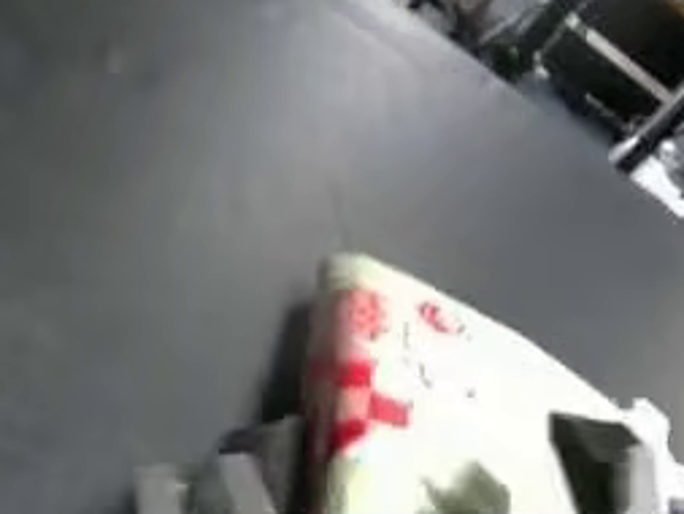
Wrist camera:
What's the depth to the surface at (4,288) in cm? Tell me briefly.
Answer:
I'd say 23.5 cm.
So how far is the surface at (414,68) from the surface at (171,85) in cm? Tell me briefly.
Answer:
It comes to 21.3 cm.
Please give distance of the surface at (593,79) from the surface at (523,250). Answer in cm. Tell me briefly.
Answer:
About 383.9 cm.
